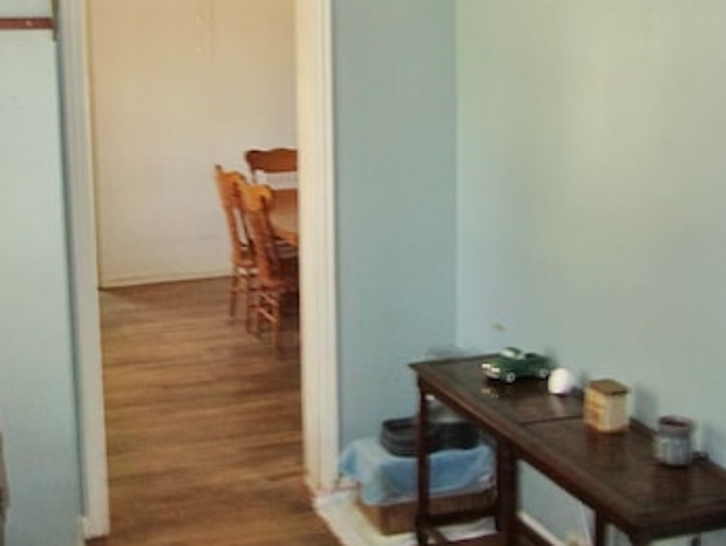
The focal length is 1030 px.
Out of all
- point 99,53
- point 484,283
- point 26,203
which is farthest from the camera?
point 99,53

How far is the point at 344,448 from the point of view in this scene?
4.18 m

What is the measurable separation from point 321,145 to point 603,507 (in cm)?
183

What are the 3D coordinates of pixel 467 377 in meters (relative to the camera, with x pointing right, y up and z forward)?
(0.35, -0.35, 3.51)

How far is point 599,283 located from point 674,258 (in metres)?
0.38

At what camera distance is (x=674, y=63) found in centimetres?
284

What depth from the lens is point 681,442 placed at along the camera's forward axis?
2784 mm

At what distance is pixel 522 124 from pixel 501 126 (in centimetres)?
15

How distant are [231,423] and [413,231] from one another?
1.53 meters

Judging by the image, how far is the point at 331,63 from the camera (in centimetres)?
385

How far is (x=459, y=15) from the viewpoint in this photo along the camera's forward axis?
3.96 meters

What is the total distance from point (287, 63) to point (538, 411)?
5.25m

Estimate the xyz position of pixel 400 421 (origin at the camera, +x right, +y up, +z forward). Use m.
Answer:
(0.15, -0.58, 4.12)

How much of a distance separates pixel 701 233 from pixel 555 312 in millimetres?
808

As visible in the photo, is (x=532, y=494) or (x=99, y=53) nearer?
(x=532, y=494)

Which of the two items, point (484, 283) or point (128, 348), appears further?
point (128, 348)

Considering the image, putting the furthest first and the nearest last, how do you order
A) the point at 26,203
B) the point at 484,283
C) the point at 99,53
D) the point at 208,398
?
the point at 99,53 > the point at 208,398 > the point at 484,283 > the point at 26,203

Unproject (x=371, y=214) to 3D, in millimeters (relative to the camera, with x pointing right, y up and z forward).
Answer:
(33, 232, 4040)

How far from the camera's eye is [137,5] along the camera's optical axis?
7.43 m

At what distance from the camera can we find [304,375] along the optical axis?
13.8ft

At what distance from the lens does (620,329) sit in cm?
322

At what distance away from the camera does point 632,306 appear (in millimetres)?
3149

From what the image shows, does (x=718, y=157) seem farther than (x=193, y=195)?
No
